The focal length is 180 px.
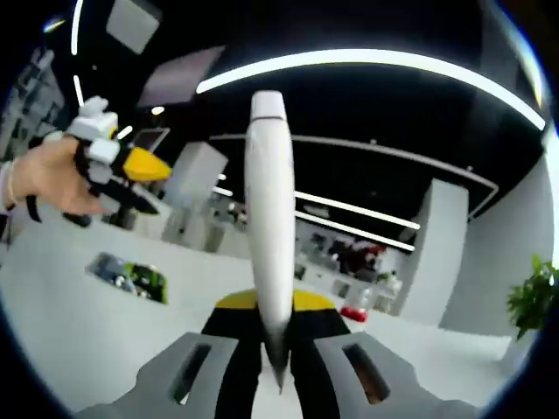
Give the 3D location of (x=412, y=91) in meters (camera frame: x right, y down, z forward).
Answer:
(1.467, -1.295, 1.338)

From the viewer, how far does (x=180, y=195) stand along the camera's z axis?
12.843ft

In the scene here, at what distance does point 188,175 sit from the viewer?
4028 millimetres

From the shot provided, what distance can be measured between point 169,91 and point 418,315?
3.23 metres

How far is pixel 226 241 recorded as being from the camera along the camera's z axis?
3.00 meters

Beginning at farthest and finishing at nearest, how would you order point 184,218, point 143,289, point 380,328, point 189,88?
point 184,218, point 189,88, point 380,328, point 143,289

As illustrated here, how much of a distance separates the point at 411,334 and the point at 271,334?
0.77 m

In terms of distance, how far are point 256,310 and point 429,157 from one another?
298.5 centimetres

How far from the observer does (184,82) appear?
24.46 inches

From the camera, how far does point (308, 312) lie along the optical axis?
0.08 metres

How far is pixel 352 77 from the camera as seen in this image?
65.11 inches

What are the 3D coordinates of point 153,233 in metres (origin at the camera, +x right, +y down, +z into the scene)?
(-1.382, 0.261, 1.700)

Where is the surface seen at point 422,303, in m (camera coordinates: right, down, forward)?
(1.881, 1.230, 1.677)

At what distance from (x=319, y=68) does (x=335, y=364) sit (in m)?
2.50

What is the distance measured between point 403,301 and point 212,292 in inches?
100.75

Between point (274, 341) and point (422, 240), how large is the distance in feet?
9.53

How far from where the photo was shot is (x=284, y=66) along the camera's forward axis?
1.54m

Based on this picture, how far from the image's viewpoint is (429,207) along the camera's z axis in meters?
2.07

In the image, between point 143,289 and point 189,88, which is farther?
point 189,88

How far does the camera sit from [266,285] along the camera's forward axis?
6.9 centimetres

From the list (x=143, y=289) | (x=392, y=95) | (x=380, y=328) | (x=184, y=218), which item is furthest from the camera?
(x=184, y=218)

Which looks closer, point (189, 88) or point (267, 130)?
point (267, 130)

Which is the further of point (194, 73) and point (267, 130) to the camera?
point (194, 73)
